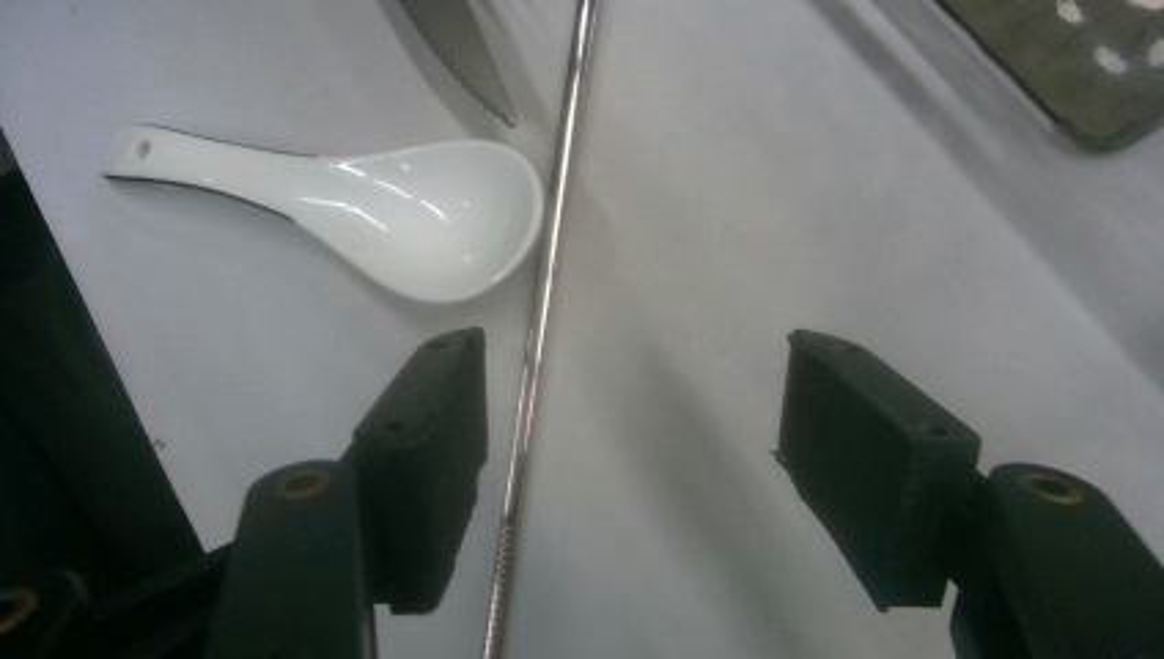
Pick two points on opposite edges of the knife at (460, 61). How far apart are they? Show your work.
Real span: about 1.1 cm
Edges: (447, 70), (484, 46)
Span in the image = sqrt((484 - 447)^2 + (70 - 46)^2) = 44 px
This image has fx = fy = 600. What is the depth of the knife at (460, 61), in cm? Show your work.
Distance from the camera = focal length * real span / span in the image = 600 * 1.1 / 44 = 15.0 cm
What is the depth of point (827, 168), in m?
0.155
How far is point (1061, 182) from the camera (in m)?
0.149
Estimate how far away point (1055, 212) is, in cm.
14.8
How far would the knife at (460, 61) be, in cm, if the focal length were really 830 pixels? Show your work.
Distance from the camera = focal length * real span / span in the image = 830 * 1.1 / 44 = 20.8 cm
